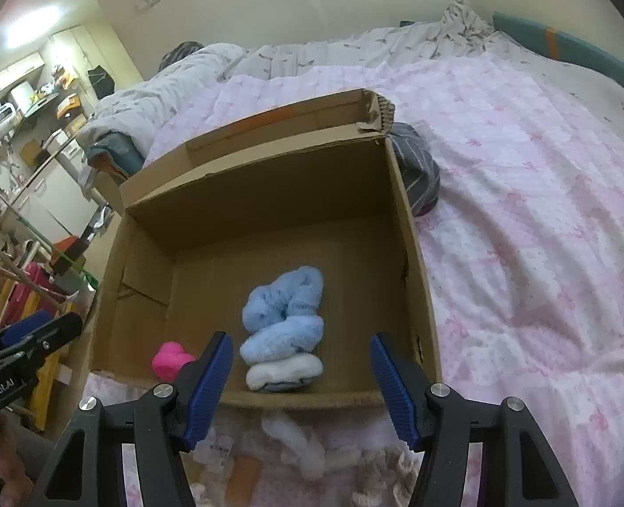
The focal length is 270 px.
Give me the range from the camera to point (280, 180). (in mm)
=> 234 mm
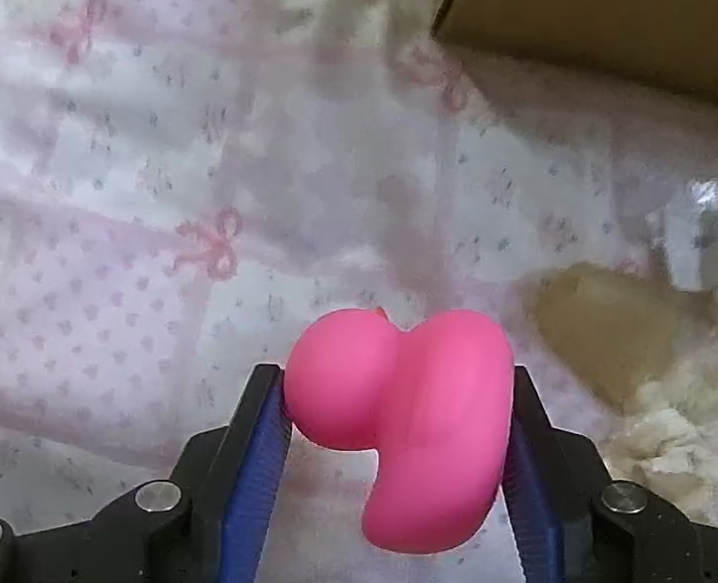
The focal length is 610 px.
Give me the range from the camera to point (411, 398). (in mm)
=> 94 mm
